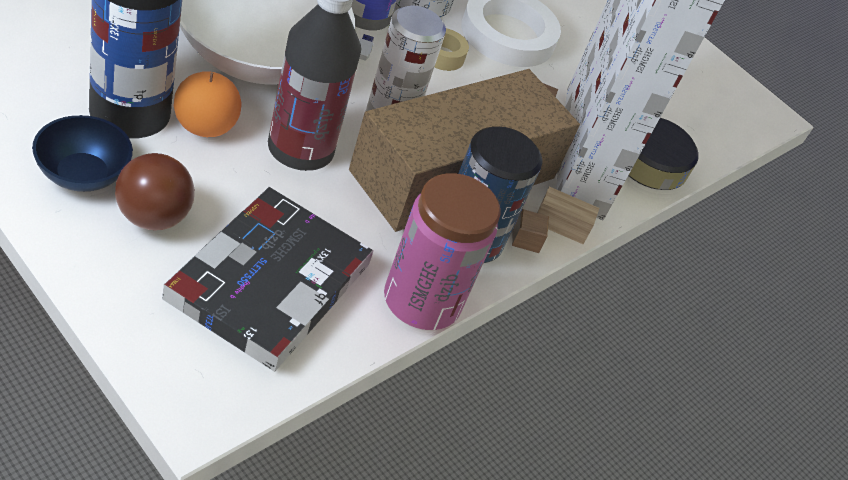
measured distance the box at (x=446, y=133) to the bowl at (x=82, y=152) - 333 mm
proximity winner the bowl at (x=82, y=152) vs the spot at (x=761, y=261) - the bowl at (x=82, y=152)
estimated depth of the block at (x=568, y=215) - 1051 mm
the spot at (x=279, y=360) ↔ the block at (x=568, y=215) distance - 335 mm
